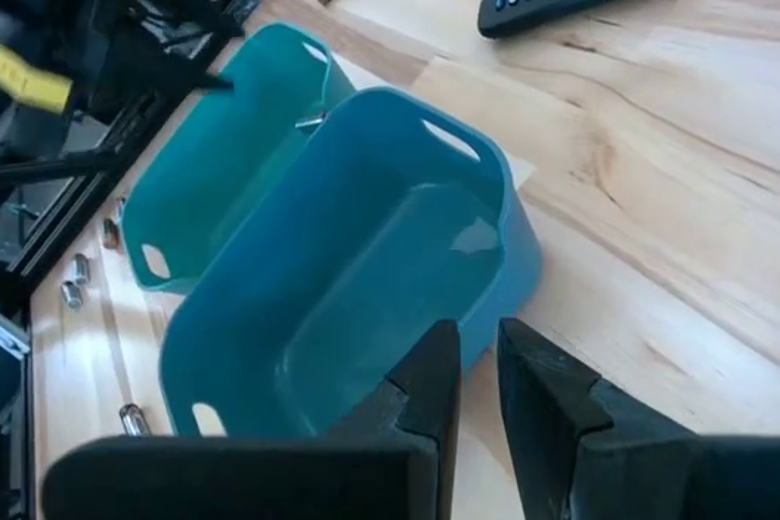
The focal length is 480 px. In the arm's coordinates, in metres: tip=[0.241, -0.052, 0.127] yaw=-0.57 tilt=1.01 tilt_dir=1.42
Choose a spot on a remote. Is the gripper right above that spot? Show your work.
Remote: at (519, 12)
Where the gripper would land: (622, 432)
Offset right in the picture ≈ -0.008 m
Offset up in the picture ≈ 0.262 m
Picture right, in the arm's axes = (cos(yaw), sin(yaw)) = (cos(-0.57), sin(-0.57)) = (0.842, -0.540)
Picture up, in the arm's axes = (-sin(yaw), cos(yaw)) = (0.540, 0.842)
Move = offset right × picture right + offset up × picture up = -0.008 × (0.842, -0.540) + 0.262 × (0.540, 0.842) = (0.135, 0.225) m
Target = tip + move = (0.241, -0.052) + (0.135, 0.225) = (0.376, 0.173) m
Distance to move = √(0.135² + 0.225²) = 0.262 m
Lined up (within 0.02 m)? 0.262 ≥ 0.02, so no
